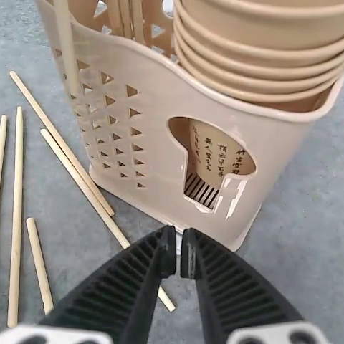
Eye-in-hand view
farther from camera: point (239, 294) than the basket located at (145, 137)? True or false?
false
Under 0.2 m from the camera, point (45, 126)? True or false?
false
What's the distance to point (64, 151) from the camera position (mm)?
Its depth is about 289 mm.
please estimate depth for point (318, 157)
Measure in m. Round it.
About 0.30 m.
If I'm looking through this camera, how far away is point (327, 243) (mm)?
Its depth is about 257 mm.
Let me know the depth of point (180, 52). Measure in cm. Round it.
13 cm or so.
